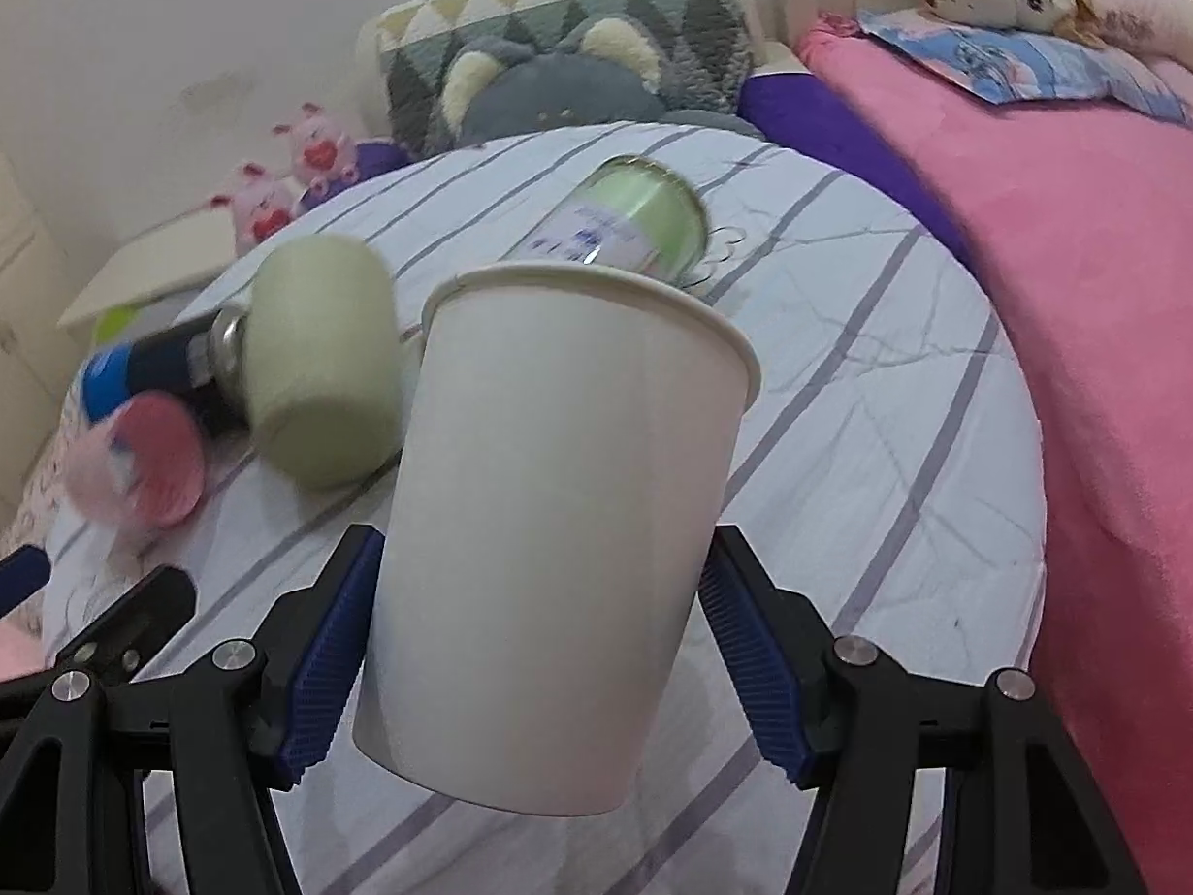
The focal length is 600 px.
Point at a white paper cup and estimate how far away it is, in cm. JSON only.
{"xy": [580, 398], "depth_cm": 9.2}
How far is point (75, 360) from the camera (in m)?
1.553
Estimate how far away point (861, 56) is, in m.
0.831
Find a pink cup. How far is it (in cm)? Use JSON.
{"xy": [133, 472], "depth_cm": 22.3}
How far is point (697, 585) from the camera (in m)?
0.102
